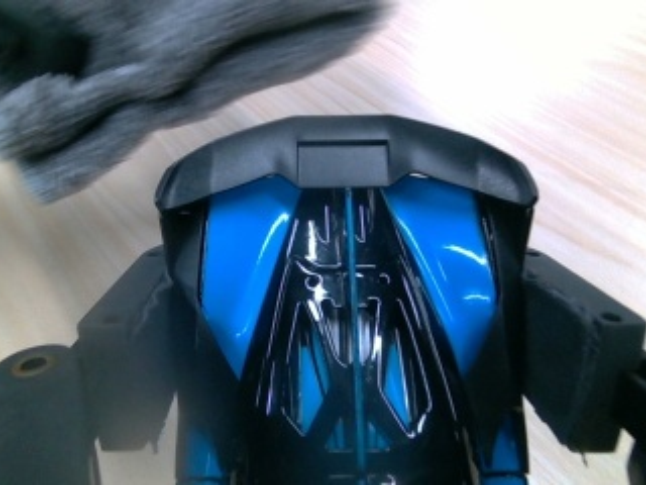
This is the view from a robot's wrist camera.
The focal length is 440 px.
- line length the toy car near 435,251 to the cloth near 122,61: 112 mm
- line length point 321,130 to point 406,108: 189 mm
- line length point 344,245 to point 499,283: 26 mm
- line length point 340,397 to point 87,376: 38 mm
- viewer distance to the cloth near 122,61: 129 mm
